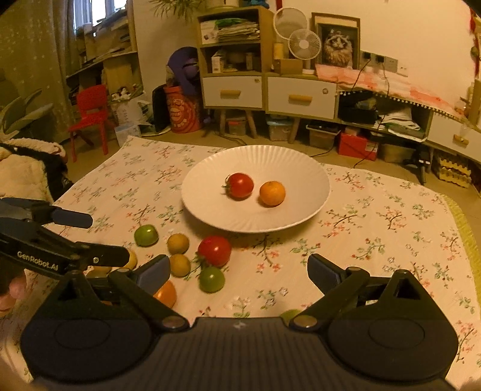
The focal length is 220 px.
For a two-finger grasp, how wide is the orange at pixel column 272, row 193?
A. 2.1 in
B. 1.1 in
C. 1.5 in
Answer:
C. 1.5 in
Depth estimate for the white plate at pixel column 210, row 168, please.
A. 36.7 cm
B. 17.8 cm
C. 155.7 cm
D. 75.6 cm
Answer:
A. 36.7 cm
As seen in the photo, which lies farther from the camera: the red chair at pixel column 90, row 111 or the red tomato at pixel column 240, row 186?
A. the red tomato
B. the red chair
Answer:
B. the red chair
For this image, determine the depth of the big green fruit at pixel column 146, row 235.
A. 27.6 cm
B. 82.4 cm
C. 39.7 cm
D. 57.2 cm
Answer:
A. 27.6 cm
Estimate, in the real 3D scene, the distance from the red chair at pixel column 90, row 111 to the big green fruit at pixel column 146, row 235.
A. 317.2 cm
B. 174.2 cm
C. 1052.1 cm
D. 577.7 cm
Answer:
B. 174.2 cm
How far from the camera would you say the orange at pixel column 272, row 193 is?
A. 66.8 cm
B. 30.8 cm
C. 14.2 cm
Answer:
B. 30.8 cm
